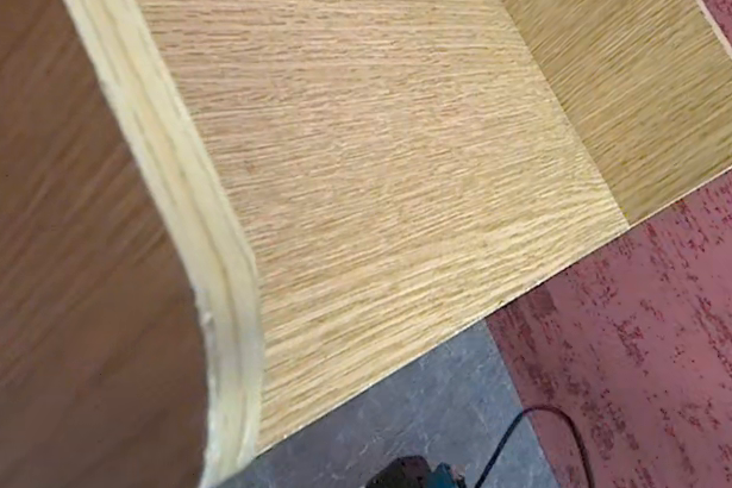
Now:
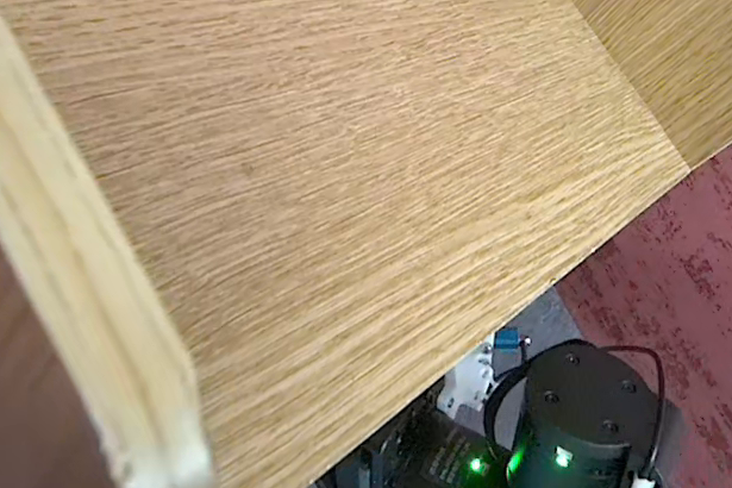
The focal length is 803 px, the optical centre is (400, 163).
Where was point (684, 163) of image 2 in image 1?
[625, 220]
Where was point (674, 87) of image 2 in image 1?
[621, 151]
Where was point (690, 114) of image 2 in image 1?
[633, 177]
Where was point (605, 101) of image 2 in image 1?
[558, 154]
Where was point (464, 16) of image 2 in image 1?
[442, 63]
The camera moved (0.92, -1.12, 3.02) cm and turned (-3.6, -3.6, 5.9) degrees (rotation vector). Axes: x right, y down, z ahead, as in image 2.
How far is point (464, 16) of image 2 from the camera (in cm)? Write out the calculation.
In image 1: (442, 63)
Lens distortion: small, but non-square pixels can throw off triangulation
Estimated depth ≈ 29.6 cm
